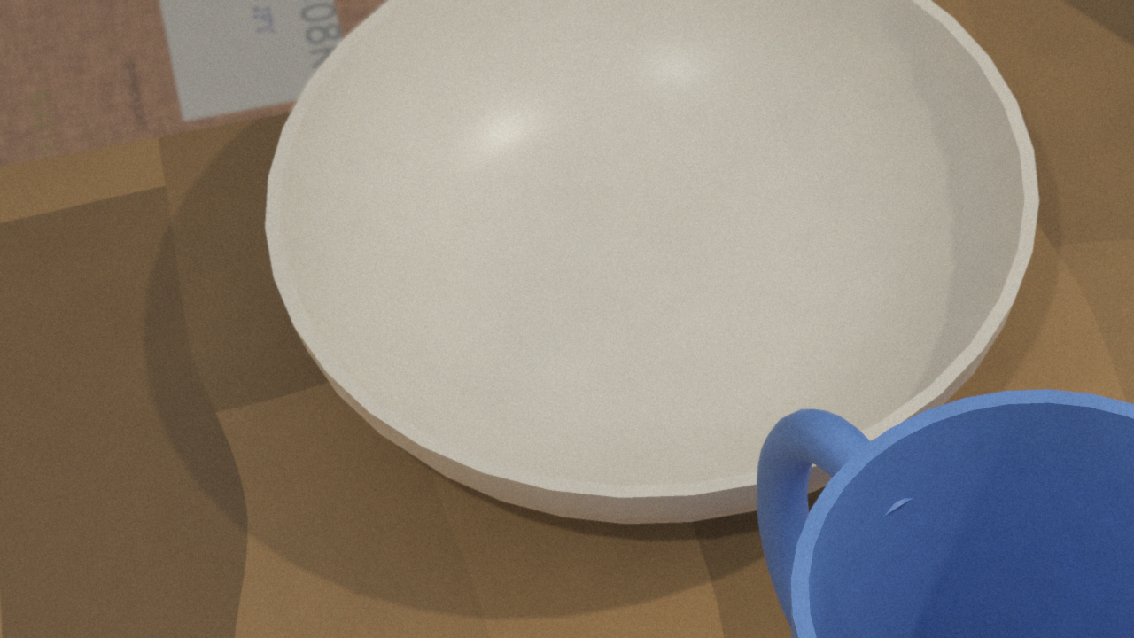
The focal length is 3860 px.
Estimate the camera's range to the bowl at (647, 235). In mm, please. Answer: 857 mm
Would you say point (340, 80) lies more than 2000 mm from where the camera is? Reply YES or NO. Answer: NO
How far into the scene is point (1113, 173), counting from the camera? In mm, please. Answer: 867 mm
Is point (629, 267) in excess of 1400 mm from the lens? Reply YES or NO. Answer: NO
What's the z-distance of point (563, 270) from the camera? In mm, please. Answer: 852 mm
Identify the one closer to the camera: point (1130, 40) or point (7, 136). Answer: Point (1130, 40)
